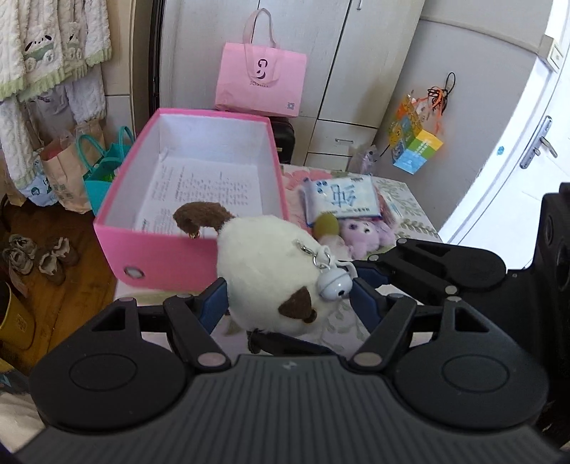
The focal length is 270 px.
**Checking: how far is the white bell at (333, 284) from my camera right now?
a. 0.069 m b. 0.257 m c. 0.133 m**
c. 0.133 m

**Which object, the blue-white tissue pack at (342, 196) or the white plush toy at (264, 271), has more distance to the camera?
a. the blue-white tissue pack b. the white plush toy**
a. the blue-white tissue pack

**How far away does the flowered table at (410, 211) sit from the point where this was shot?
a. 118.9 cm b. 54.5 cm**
b. 54.5 cm

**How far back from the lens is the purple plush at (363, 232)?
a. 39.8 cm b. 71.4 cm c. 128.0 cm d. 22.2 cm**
a. 39.8 cm

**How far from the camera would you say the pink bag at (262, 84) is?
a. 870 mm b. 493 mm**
a. 870 mm

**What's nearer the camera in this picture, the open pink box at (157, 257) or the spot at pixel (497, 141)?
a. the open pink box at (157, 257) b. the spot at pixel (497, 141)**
a. the open pink box at (157, 257)

